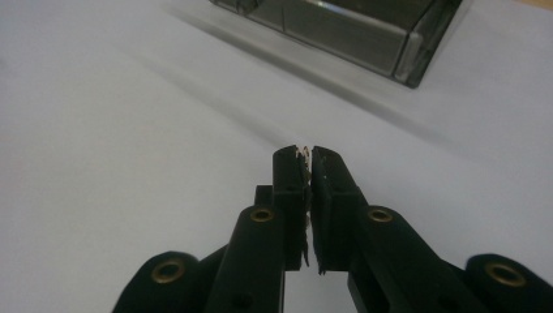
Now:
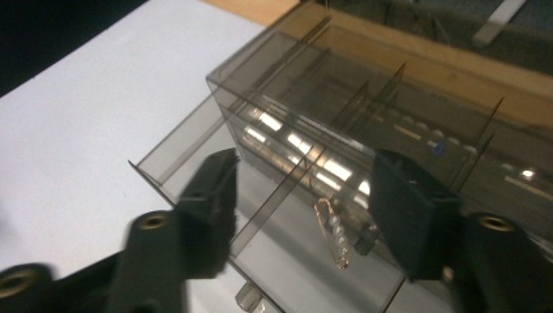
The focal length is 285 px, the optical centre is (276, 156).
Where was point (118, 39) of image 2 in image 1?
out of view
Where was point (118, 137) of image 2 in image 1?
out of view
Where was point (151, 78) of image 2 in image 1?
out of view
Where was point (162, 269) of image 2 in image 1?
on the gripper
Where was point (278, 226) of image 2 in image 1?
[241, 39]
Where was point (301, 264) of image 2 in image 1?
[260, 59]
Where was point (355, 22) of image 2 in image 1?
out of view
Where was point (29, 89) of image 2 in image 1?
out of view
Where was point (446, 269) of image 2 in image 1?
on the gripper
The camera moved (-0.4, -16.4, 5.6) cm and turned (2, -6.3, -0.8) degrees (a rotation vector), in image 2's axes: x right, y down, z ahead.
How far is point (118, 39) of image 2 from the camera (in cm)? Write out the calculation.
Match in image 1: out of view, so can't triangulate
Depth ≈ 42.1 cm
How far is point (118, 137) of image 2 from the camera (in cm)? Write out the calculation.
Match in image 1: out of view, so can't triangulate
Depth ≈ 31.3 cm
